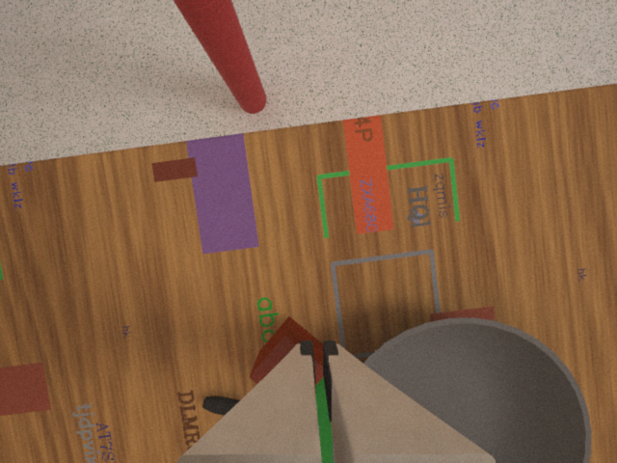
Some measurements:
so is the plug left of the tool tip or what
Yes
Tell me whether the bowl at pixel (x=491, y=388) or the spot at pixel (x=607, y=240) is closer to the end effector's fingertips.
The bowl
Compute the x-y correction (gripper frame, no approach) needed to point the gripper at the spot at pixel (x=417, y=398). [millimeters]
Right 63 mm, down 42 mm
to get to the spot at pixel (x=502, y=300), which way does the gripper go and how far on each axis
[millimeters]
Right 115 mm, up 18 mm, forward 34 mm
